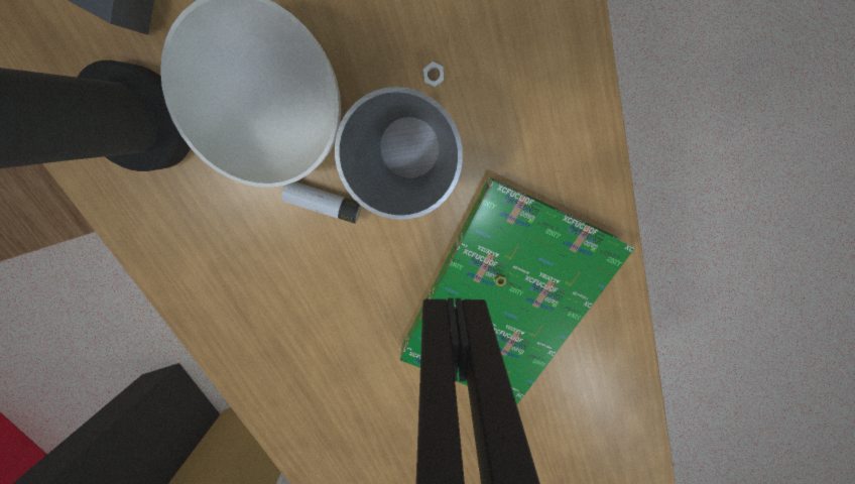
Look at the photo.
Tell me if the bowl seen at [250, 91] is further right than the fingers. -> No.
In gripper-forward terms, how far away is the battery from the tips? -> 17.8 centimetres.
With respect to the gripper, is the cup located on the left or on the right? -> Left.
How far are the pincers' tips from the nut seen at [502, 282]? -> 19.0 centimetres.
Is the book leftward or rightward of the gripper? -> Right.
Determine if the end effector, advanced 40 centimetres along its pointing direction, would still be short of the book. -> No.
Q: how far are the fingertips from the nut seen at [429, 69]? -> 21.7 centimetres.
